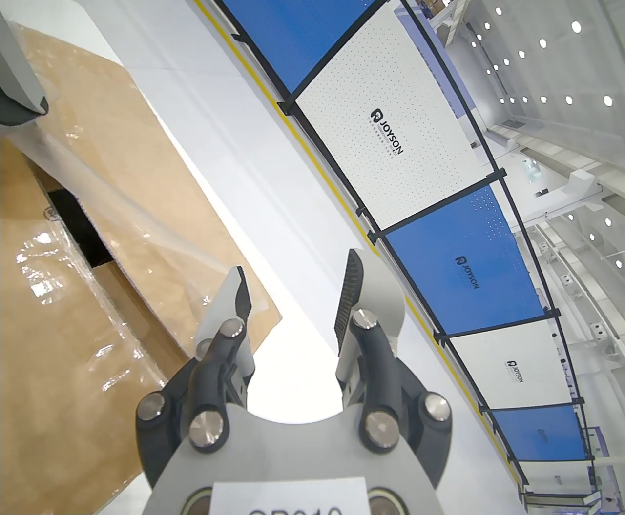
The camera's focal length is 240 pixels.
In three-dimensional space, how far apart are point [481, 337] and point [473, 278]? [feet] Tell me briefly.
About 2.5 feet apart.
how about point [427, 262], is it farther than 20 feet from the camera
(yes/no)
no
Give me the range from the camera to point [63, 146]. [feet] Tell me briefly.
Depth: 0.5 feet.
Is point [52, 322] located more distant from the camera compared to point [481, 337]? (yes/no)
no
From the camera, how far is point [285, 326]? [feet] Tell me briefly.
1.5 feet, roughly.
